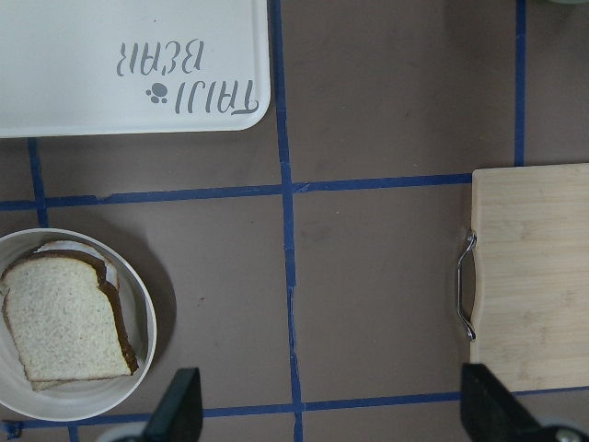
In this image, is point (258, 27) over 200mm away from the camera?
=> yes
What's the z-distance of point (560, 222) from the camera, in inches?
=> around 16.9in
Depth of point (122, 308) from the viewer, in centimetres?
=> around 44.2cm
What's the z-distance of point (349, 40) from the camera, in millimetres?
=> around 414mm
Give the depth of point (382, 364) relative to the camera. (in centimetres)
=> around 46.3cm
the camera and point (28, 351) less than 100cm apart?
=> yes
